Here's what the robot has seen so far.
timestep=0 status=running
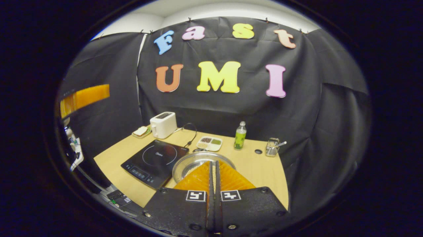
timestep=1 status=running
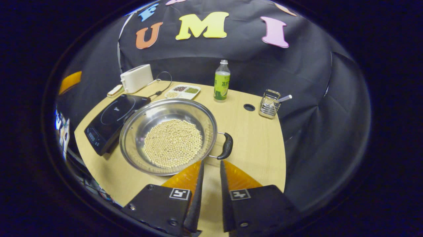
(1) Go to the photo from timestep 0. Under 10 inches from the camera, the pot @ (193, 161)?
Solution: No.
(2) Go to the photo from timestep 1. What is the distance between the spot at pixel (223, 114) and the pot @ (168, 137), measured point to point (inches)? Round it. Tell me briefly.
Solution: Around 9 inches.
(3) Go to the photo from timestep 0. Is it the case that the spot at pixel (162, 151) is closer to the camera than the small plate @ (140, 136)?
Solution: Yes.
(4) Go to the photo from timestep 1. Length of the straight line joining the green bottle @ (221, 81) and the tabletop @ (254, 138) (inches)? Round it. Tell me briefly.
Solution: Approximately 11 inches.
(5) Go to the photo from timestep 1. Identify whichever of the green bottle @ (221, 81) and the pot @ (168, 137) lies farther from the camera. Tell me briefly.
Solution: Probably the green bottle.
